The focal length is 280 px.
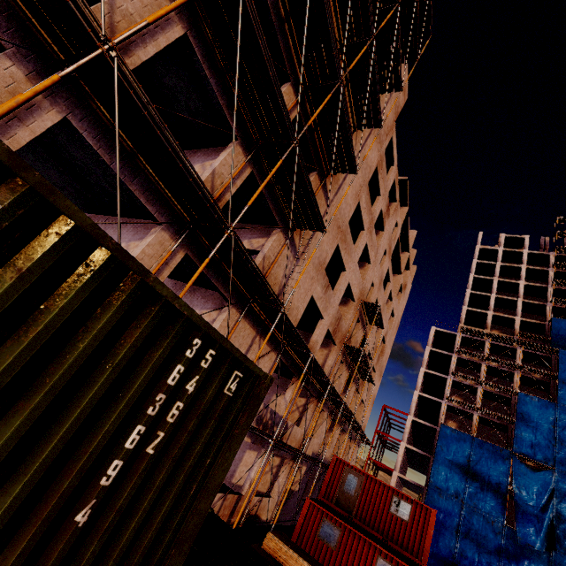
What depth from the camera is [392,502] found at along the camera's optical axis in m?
16.2

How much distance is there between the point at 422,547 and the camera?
1475 centimetres

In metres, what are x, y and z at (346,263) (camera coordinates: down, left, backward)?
(-1.31, -4.36, -19.53)

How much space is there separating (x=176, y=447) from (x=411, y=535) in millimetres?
19173

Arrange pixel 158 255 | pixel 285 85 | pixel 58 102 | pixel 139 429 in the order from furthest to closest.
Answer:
pixel 285 85, pixel 158 255, pixel 58 102, pixel 139 429

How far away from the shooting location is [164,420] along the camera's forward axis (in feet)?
7.68

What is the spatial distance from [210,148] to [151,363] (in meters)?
10.7

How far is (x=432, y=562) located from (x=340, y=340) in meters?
32.6

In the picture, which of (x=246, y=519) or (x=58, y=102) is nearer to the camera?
(x=58, y=102)

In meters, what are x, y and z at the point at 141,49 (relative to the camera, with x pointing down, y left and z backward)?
(-5.34, 3.22, -6.46)

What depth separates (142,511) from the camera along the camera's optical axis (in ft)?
7.47

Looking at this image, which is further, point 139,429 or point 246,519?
point 246,519

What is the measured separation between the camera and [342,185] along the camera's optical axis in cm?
1673

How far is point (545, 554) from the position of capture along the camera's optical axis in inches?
1185

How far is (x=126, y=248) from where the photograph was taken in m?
8.48

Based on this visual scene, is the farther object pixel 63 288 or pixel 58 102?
pixel 58 102

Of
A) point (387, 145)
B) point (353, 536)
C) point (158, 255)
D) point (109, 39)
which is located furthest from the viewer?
point (387, 145)

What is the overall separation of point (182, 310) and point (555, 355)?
5733 centimetres

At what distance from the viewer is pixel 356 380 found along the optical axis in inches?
1063

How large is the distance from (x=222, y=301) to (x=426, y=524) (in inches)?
644

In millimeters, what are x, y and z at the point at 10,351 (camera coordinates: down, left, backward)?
(356, 1419, -1472)

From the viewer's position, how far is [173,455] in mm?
2443

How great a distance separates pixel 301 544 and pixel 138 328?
60.0ft
